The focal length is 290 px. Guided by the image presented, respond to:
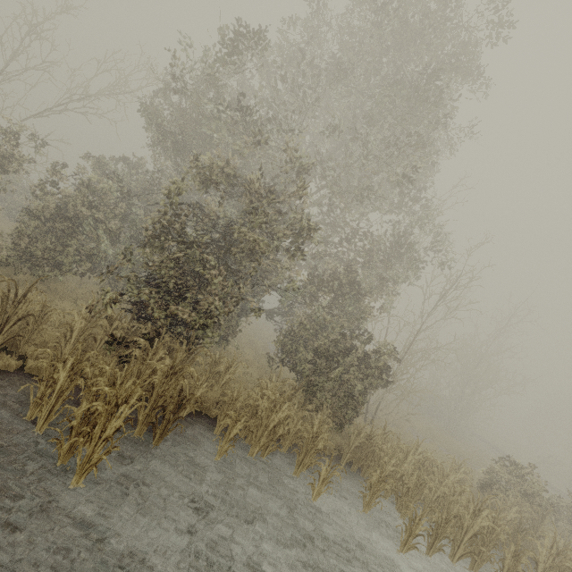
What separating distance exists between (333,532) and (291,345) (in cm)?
663

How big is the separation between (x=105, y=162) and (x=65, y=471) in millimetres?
13341

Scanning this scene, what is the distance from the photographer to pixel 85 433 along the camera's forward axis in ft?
14.9

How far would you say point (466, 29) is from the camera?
32.6ft

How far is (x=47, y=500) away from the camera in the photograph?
396 cm

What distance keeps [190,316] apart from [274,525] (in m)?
5.06

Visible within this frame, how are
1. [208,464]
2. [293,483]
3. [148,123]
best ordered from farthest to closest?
[148,123] > [293,483] > [208,464]

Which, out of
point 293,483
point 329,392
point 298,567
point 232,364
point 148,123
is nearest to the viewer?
point 298,567

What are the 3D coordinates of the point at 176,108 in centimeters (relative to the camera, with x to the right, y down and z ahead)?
(-491, -795, 1282)

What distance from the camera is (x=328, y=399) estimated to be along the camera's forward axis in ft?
33.1

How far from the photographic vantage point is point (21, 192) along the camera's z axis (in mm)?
18875

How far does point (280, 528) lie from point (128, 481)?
3.05 meters

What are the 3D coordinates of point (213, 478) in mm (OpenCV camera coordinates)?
(-1527, 4038, 5996)

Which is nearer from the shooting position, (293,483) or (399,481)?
(293,483)

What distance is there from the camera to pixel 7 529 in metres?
3.42

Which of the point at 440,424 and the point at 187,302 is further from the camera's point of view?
the point at 440,424

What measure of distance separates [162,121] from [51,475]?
447 inches

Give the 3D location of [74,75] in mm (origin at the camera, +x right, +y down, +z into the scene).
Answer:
(-10901, -10855, 14750)

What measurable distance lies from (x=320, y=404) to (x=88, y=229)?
1062 centimetres

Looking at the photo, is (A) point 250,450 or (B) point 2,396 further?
(A) point 250,450

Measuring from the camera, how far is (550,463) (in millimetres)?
31875

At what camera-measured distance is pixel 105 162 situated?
1332cm

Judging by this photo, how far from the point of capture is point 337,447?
10.7 metres
